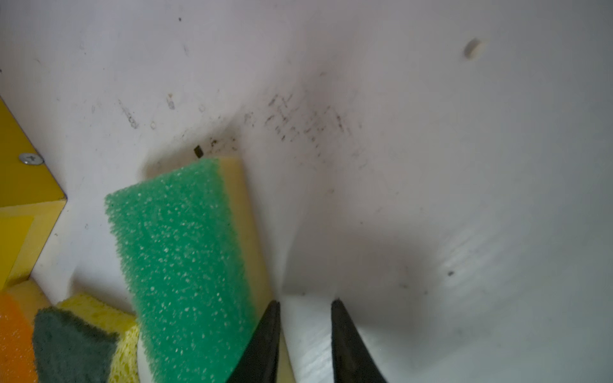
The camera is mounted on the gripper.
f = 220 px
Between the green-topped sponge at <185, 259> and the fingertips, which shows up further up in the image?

In the image, the green-topped sponge at <185, 259> appears further up.

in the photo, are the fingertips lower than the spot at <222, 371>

No.

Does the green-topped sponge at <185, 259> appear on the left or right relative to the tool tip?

left

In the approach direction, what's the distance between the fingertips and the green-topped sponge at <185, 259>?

1 cm in the pointing direction.

